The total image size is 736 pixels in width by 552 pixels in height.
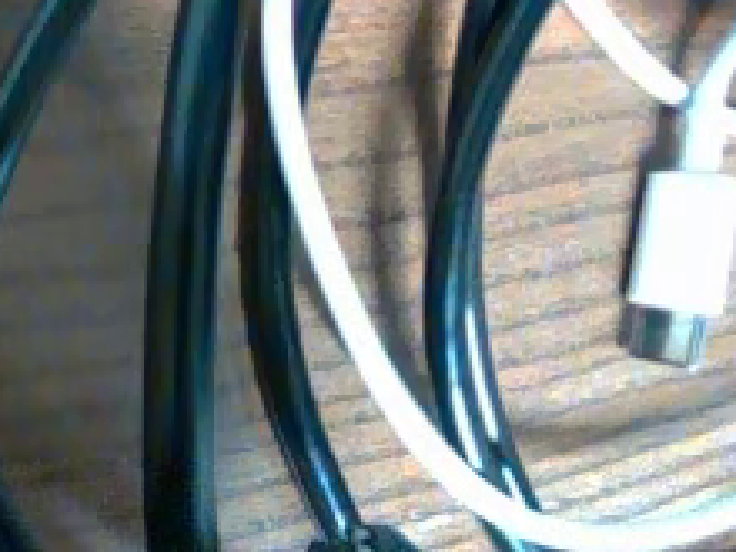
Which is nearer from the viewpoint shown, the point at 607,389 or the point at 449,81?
the point at 449,81

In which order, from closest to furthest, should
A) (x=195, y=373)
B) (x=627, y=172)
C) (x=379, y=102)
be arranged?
(x=195, y=373) → (x=379, y=102) → (x=627, y=172)

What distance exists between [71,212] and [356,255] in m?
0.034

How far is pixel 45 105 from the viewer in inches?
3.99

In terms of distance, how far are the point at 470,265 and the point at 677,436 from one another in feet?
0.152

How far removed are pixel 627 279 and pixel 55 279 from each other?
76 mm

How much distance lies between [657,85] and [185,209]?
0.071 meters

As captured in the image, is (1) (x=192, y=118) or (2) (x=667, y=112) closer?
(1) (x=192, y=118)

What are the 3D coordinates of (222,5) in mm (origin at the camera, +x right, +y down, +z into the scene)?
(-14, -26, 104)

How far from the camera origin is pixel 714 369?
158 mm

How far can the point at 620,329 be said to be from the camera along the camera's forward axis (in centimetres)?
14.8

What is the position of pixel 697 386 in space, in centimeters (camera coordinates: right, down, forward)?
(4.1, 1.4, 15.6)

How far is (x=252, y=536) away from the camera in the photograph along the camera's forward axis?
11.9 cm

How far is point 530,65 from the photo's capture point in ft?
0.446

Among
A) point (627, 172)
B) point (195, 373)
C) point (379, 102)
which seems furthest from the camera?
point (627, 172)

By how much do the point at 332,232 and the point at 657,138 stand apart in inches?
2.13

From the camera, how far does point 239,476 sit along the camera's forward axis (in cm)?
11.7

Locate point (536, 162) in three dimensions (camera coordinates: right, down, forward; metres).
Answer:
(0.019, -0.014, 0.138)

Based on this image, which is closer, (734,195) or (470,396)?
(470,396)

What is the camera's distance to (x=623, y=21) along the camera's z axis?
0.144m

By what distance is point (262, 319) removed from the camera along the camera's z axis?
113 mm

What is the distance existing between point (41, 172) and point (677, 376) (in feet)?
0.295

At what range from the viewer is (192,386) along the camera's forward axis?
4.04 inches
